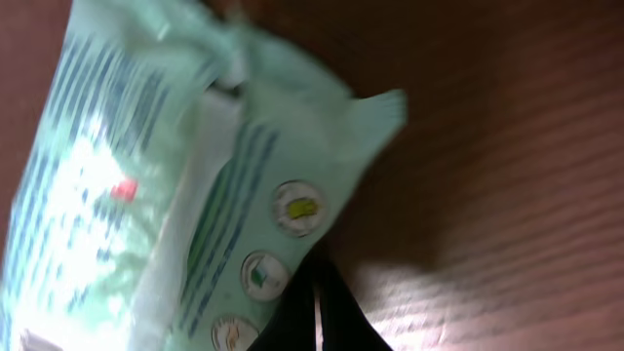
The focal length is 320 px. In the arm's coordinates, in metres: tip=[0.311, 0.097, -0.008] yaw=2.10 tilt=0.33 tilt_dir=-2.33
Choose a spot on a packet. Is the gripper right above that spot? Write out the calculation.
Packet: at (135, 198)
Spot straight below the gripper: (309, 283)
Gap right in the image ≈ -0.047 m
Gap up in the image ≈ 0.029 m
Image right, in the arm's axes = (cos(yaw), sin(yaw)) = (cos(2.10), sin(2.10)) = (-0.505, 0.863)
Image up, in the arm's axes = (-sin(yaw), cos(yaw)) = (-0.863, -0.505)
Move = gap right × image right + gap up × image up = -0.047 × (-0.505, 0.863) + 0.029 × (-0.863, -0.505) = (-0.001, -0.055) m
Goal = tip + move = (0.311, 0.097) + (-0.001, -0.055) = (0.310, 0.042) m
Length of the move = √((-0.001)² + (-0.055)²) = 0.055 m
Lined up (within 0.02 m)? 0.055 ≥ 0.02, so no
